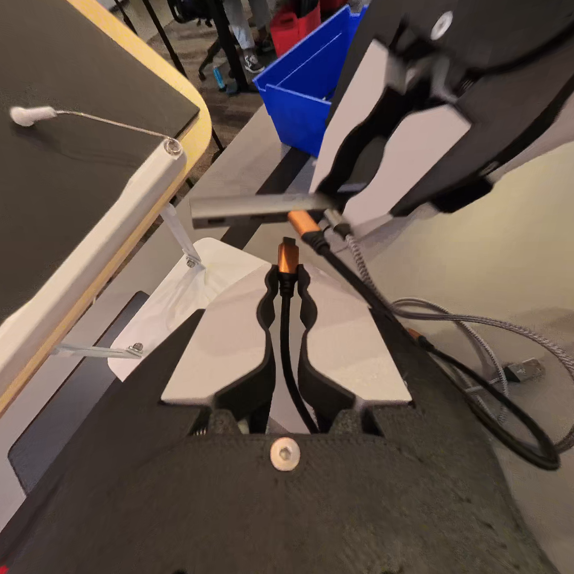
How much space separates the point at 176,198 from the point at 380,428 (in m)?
1.941

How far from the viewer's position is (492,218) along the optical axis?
0.916 feet

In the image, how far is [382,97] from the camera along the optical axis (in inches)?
4.26

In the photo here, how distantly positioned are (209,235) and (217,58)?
326.8cm

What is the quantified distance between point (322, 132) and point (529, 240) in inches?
11.04

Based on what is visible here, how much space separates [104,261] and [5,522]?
354mm

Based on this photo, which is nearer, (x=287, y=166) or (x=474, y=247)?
(x=474, y=247)

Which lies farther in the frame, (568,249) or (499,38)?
(568,249)

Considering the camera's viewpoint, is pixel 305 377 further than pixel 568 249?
No

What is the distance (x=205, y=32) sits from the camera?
304.8cm

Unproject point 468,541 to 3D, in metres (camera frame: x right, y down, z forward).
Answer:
(0.029, 0.041, 0.039)

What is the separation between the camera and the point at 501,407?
0.206 meters

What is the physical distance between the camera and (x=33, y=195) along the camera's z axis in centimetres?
15.6

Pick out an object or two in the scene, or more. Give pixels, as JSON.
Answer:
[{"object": "glossy blue plastic bin", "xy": [298, 93]}]

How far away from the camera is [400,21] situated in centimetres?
9.7

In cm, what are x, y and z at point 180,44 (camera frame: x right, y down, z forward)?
(-139.2, -315.2, 313.7)

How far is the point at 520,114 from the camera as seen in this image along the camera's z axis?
74 millimetres

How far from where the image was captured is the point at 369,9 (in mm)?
107
